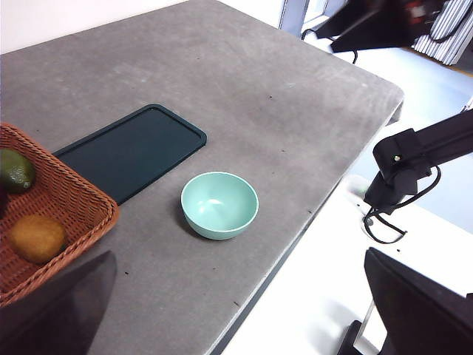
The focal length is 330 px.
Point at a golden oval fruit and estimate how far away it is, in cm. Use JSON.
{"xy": [38, 237], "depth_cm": 42.8}
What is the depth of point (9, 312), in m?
0.081
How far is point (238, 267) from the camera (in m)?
0.506
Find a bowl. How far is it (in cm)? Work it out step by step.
Location: (219, 205)
Edge pixels: (219, 171), (219, 239)
Apparent size = 239 - 171 = 68 px
True size ≈ 11.4 cm
Distance from the camera = focal length × true size / apparent size = 330 × 11.4 / 68 = 55.3 cm
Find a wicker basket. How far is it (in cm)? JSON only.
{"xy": [73, 200], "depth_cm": 50.1}
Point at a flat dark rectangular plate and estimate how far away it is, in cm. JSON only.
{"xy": [133, 151], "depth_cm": 63.2}
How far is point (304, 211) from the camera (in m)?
0.605
